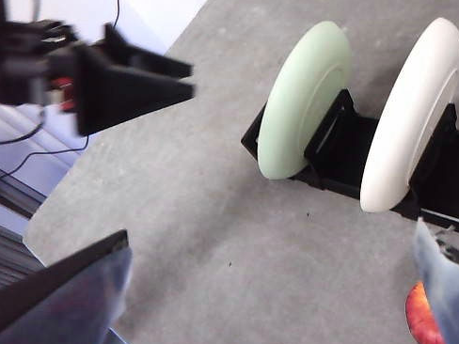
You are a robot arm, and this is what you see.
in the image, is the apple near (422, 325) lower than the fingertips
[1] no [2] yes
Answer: [2] yes
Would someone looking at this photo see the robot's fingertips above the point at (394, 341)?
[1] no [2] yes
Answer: [2] yes
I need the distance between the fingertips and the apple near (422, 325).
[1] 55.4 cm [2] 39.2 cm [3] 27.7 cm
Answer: [3] 27.7 cm
